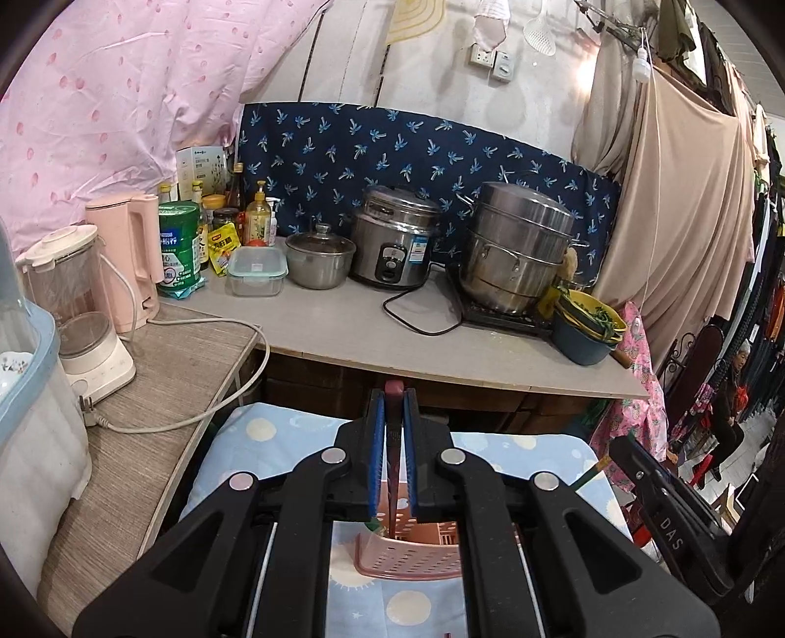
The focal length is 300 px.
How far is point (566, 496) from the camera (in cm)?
5.4
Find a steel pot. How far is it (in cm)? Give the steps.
Location: (317, 257)
Endpoints: (319, 223), (323, 289)
Apparent size = √((323 − 319)² + (289 − 223)²) = 66 px
Real size ≈ 17.2 cm
Depth = focal length × real size ÷ apparent size = 300 × 17.2 ÷ 66 = 78.2 cm
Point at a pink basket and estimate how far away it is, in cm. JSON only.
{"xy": [423, 550], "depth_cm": 19.8}
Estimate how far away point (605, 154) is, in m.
0.833
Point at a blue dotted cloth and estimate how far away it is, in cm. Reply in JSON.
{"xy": [263, 439], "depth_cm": 39.5}
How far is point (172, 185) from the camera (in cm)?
64.5
